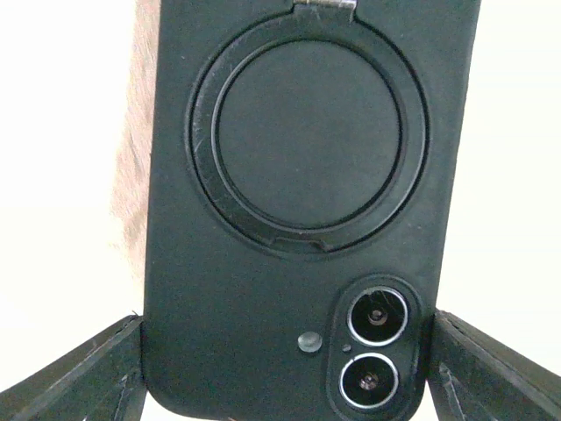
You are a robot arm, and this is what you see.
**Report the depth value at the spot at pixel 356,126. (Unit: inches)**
Somewhere near 3.3 in.

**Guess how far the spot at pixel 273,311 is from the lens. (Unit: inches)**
It's roughly 3.5 in from the lens.

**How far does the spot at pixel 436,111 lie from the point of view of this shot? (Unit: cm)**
I'd estimate 8.3 cm.

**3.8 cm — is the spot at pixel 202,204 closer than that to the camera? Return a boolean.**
false

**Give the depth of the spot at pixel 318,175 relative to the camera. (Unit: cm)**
8.4 cm from the camera.

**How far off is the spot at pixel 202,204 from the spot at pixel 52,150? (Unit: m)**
They're about 0.050 m apart.

